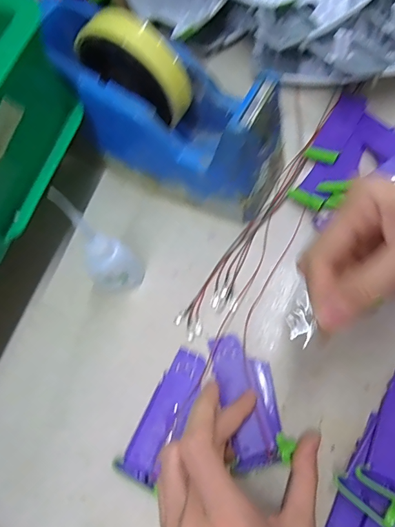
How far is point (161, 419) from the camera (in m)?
0.26
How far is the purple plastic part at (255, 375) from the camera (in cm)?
27.3
